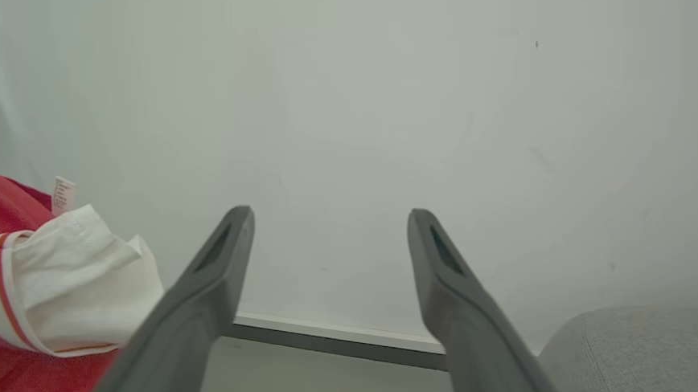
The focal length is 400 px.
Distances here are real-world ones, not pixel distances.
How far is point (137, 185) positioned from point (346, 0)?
1.810 feet

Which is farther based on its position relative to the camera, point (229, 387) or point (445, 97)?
point (229, 387)

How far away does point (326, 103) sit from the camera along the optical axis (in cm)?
64.6

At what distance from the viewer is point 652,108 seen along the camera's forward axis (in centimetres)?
54.1

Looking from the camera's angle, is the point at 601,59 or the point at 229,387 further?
the point at 229,387

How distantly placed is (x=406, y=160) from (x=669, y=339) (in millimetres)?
401

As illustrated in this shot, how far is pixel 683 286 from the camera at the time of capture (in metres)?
0.616

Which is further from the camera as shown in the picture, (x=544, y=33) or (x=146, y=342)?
(x=544, y=33)

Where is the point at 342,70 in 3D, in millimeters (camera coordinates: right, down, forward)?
(-12, -199, 621)

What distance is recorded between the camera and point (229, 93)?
0.678 m

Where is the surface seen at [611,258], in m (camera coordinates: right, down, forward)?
(0.415, 0.099, 0.627)

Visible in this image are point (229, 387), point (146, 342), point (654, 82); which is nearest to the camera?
point (146, 342)

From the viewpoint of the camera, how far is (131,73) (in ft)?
2.329

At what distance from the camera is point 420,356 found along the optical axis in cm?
77.2

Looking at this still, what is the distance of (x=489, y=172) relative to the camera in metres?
0.624

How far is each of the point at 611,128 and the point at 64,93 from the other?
0.969m

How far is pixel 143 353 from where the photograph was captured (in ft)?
0.215

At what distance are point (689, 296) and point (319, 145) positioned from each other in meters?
0.639

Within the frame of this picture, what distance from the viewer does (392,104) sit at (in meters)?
0.621

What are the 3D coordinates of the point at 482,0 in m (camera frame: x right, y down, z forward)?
(0.184, -0.271, 0.543)

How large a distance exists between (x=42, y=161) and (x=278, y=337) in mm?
650

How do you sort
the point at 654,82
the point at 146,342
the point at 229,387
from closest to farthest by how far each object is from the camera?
1. the point at 146,342
2. the point at 654,82
3. the point at 229,387

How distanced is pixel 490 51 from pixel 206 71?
463mm
